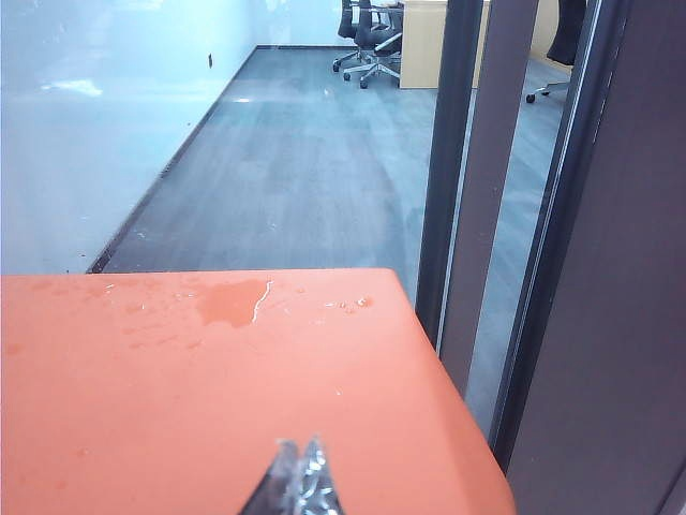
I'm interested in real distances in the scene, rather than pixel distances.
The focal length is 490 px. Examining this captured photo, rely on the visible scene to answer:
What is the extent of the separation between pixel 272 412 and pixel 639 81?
399mm

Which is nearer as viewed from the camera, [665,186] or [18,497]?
[18,497]

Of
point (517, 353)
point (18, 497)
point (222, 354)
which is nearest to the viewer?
point (18, 497)

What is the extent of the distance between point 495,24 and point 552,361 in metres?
0.373

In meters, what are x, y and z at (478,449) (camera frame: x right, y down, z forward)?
(0.085, 0.126, 0.321)

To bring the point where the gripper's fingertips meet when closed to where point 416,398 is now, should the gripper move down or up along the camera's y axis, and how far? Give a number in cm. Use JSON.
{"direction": "down", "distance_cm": 6.7}

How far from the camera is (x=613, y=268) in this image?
47.4 centimetres

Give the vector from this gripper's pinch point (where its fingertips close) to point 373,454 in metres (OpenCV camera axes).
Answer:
(0.025, 0.090, 0.218)

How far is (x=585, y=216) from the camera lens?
0.482m

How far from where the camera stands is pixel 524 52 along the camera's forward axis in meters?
0.391

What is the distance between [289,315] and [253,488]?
169mm

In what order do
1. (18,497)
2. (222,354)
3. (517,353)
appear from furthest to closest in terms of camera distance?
(517,353) > (222,354) > (18,497)

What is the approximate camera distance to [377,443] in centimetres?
32.1

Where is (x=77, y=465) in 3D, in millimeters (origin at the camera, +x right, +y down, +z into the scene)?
(-169, 130, 304)

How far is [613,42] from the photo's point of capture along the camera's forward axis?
1.343ft

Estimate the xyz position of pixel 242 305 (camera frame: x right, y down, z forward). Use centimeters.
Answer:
(-9.9, 4.6, 45.2)

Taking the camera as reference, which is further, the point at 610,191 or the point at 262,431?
the point at 610,191

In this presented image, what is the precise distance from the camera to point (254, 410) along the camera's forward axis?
1.130 feet

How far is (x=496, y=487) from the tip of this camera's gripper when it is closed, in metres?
0.246

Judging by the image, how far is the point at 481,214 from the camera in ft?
1.488

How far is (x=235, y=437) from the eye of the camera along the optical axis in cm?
32.4

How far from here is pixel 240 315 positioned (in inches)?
17.22

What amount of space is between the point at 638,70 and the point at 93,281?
52.9 cm

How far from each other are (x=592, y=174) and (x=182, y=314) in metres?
0.401

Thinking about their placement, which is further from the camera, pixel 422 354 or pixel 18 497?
pixel 422 354

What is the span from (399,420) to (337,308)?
13.6 centimetres

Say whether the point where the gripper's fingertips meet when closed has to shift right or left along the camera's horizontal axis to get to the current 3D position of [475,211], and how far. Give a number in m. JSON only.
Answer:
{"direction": "right", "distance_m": 0.127}
